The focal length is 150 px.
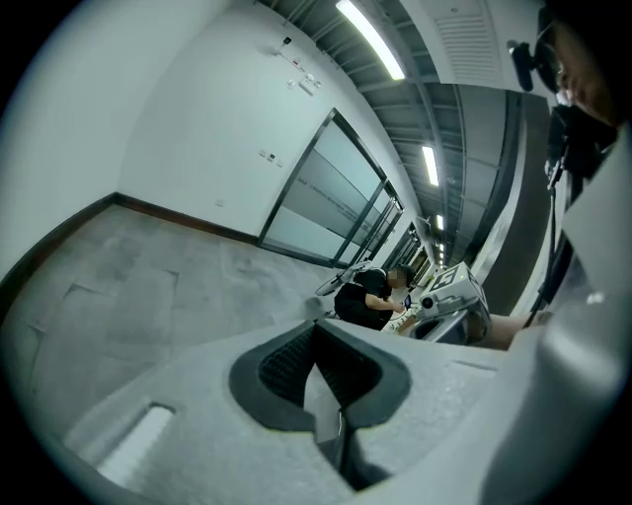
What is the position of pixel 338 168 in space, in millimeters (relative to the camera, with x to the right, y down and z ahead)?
(421, -1550, 2596)

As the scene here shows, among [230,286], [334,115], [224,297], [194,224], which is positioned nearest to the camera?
[224,297]

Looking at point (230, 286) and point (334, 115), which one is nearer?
point (230, 286)

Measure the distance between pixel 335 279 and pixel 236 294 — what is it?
1080 millimetres

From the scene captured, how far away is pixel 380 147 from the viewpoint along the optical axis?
2.766m

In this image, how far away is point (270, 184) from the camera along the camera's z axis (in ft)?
6.888

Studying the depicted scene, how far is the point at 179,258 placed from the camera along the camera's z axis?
116.1cm

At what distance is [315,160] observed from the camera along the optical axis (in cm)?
230.2

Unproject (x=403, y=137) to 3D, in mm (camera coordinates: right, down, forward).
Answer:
(1901, -2451, 2511)

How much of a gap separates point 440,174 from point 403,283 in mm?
3040

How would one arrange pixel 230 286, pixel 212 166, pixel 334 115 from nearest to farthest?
pixel 230 286 → pixel 212 166 → pixel 334 115

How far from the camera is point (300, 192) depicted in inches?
97.02

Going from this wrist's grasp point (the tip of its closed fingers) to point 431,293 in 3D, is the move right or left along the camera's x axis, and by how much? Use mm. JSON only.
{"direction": "right", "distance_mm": 174}

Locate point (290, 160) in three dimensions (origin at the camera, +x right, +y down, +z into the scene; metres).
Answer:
(-0.384, -1.378, 2.070)

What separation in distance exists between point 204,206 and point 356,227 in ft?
10.464

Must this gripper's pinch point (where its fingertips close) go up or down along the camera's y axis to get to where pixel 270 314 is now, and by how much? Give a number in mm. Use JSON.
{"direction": "down", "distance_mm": 564}

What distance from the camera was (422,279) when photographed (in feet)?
15.822

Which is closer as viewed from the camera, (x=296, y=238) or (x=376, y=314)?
(x=376, y=314)

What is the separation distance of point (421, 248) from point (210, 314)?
6.598m

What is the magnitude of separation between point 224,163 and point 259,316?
190.5cm

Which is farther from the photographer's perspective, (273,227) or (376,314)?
(273,227)

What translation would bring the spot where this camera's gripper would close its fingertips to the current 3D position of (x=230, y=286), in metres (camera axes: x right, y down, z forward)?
(-0.844, 0.307, 1.216)

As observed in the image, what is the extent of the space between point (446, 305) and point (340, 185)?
9.821ft

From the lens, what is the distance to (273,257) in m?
2.447

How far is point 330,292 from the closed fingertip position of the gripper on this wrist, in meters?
1.830

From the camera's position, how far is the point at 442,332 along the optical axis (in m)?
0.118

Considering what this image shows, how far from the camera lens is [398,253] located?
5317mm
